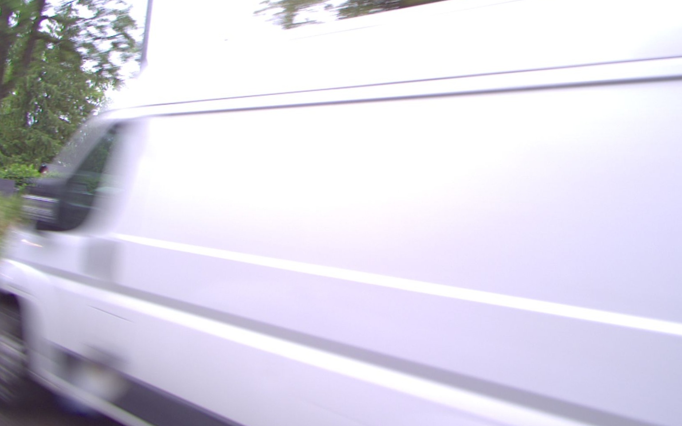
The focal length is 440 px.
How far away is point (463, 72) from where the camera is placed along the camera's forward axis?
1.49m

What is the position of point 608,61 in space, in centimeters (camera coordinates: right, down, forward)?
(72, -39, 118)

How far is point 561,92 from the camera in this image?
1.40m

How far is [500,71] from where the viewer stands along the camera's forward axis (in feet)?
4.53

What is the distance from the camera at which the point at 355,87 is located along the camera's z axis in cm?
180

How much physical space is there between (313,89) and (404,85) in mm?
433

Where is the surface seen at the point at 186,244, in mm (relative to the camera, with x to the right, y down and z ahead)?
(-758, 152, 2177)

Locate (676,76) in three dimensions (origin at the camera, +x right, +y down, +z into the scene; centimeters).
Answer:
(87, -34, 112)

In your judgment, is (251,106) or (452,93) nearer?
(452,93)

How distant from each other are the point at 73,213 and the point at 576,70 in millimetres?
2876

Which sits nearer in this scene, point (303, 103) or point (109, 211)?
point (303, 103)

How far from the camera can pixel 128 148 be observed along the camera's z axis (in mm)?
2554

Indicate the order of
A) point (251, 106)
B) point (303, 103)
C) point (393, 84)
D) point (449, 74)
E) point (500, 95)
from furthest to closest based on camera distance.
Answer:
point (251, 106) > point (303, 103) > point (393, 84) > point (449, 74) > point (500, 95)

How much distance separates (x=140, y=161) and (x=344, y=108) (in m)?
1.30

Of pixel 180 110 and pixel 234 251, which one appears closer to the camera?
pixel 234 251

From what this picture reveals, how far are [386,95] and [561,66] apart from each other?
1.99ft

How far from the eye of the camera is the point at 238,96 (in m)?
2.19

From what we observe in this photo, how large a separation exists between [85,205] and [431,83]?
88.9 inches

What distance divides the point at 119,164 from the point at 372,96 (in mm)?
1611

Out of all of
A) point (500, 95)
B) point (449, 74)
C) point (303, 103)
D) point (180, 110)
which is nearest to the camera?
point (500, 95)

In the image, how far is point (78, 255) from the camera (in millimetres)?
2671

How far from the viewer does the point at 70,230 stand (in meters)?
2.83

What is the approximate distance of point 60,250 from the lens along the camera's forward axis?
9.19 ft
